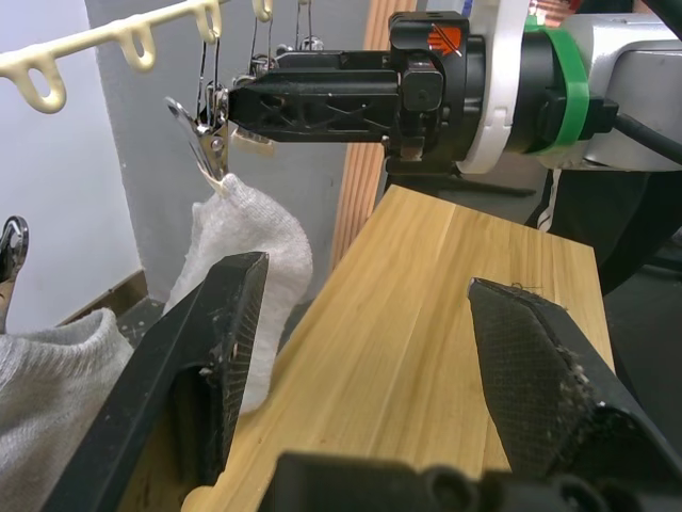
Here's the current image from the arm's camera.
Of the surface at (395, 314) and the surface at (283, 109), the one sitting further away is the surface at (395, 314).
Depth comparison of the surface at (175, 465) and the surface at (352, 416): the farther is the surface at (352, 416).
In this photo, of the surface at (602, 365) and the surface at (353, 299), the one closer to the camera is the surface at (602, 365).
